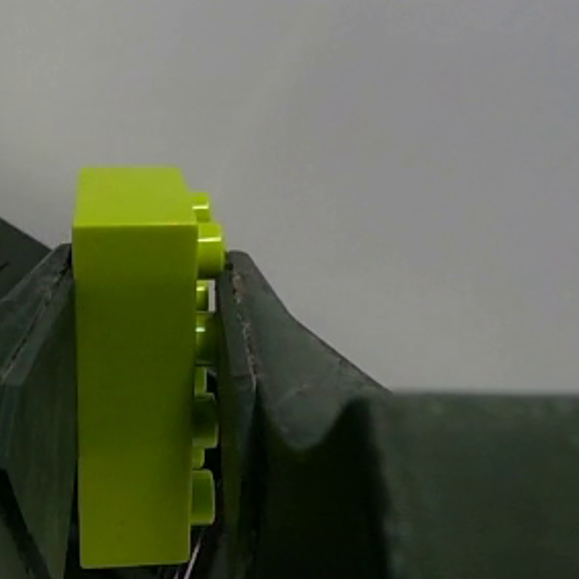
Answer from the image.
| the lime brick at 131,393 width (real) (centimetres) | 1.9 |
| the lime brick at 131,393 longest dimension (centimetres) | 6.9 |
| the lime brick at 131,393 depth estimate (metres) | 0.131 |
